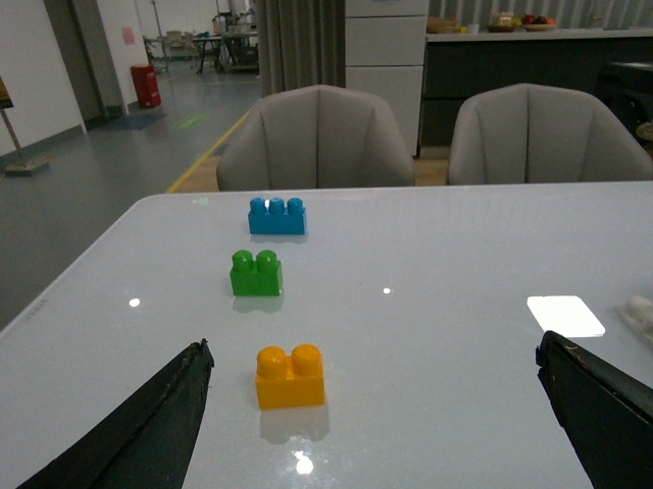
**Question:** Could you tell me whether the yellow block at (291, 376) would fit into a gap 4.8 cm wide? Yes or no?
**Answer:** No

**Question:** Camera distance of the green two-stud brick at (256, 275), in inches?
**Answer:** That's 21.0 in.

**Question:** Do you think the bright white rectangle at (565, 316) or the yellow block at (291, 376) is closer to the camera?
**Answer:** Going with the yellow block.

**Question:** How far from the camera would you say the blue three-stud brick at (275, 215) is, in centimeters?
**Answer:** Its depth is about 69.3 cm.

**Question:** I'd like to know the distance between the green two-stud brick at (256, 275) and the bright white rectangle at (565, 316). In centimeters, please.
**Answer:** Around 38.8 cm, point to point.

